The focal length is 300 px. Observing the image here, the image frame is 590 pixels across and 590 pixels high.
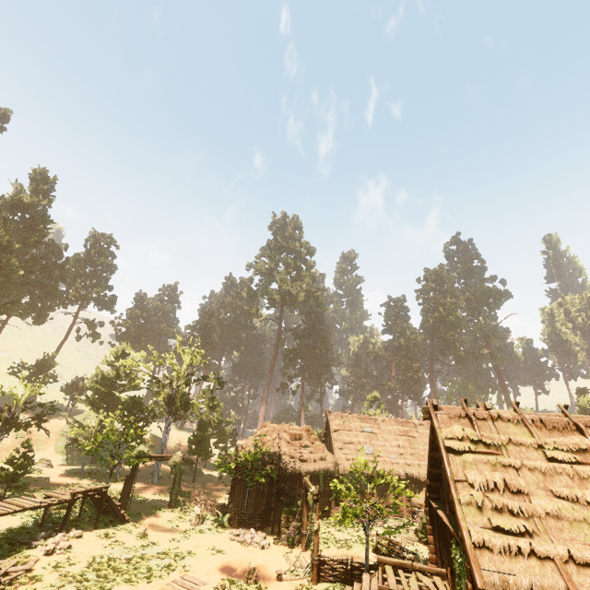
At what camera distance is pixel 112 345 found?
2233 inches

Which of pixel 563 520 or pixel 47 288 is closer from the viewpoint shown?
pixel 563 520

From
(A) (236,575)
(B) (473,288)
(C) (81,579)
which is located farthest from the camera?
(B) (473,288)

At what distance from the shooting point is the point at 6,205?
40594 mm

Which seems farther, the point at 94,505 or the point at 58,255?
the point at 58,255

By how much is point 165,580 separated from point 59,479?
849 inches

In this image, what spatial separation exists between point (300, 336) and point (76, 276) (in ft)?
146

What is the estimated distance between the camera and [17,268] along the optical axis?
40.4 meters

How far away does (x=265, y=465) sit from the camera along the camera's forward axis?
71.5ft

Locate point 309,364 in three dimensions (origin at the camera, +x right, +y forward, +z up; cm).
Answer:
(314, 6481, -1529)

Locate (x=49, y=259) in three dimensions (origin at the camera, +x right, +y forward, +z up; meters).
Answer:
(-38.88, 46.69, 5.62)

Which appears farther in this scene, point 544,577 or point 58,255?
point 58,255

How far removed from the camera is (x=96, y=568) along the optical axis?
12.9 metres

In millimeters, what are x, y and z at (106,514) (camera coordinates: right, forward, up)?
(-11913, 18641, -13893)

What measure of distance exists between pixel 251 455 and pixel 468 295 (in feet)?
206

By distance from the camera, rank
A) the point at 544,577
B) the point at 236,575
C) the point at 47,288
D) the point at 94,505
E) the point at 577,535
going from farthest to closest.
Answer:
the point at 47,288 → the point at 94,505 → the point at 236,575 → the point at 577,535 → the point at 544,577

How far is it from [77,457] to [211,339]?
104ft

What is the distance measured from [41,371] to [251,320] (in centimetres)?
3902

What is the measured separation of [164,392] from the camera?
3106cm

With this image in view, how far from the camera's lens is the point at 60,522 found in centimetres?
1608

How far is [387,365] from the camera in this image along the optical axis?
73375 mm

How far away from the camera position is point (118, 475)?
1135 inches

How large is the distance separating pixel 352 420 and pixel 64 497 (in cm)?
2354
